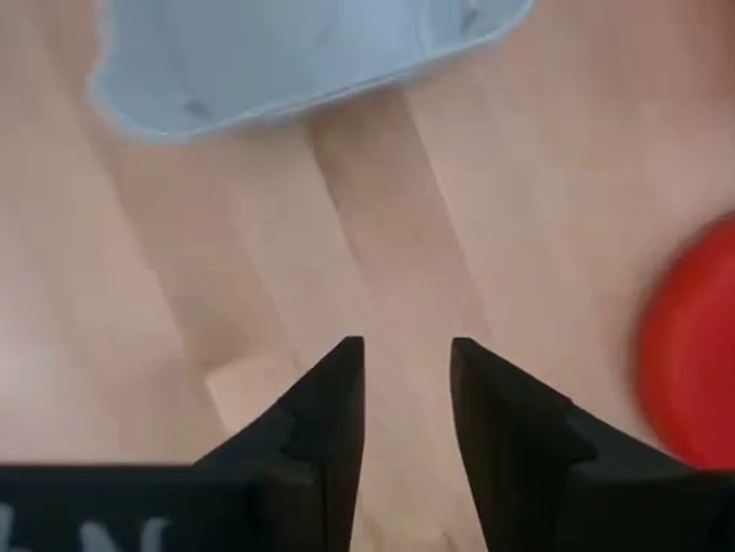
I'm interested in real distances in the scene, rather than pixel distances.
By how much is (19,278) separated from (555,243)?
0.25 meters

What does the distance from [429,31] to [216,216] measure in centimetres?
12.4

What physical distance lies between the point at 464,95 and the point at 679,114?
0.09 meters

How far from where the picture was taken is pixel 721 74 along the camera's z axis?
0.693ft

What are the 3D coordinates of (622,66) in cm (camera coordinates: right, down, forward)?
(11.0, -9.0, 21.2)

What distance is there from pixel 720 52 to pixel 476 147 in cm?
11.0

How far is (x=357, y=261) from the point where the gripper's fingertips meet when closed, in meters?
0.12

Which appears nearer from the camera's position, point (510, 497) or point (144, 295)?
point (510, 497)

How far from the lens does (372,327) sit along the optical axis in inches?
9.18

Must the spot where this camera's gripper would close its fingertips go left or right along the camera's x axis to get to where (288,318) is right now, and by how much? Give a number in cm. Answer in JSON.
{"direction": "left", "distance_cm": 4.7}

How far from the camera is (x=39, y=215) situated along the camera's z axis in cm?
22.7

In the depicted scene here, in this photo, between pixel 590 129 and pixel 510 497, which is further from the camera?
pixel 590 129

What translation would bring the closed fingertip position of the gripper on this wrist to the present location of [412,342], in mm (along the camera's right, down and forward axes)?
(11, 13, 125)

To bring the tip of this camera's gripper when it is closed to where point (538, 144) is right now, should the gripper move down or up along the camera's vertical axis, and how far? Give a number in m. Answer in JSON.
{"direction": "up", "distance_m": 0.077}

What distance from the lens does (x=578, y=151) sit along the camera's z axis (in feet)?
0.71

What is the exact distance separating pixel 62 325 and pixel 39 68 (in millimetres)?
118

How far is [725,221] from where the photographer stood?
0.22 metres

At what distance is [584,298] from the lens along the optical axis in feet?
0.75

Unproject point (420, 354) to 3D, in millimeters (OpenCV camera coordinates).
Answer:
(25, 37, 235)

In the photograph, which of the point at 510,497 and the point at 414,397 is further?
the point at 414,397

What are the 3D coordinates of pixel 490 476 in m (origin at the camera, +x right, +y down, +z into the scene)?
(0.020, 0.032, 0.078)

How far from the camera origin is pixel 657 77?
0.696 feet

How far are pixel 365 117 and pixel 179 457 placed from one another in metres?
0.19

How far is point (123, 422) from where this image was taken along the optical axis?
0.24 metres

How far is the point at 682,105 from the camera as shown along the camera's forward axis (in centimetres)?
21.4
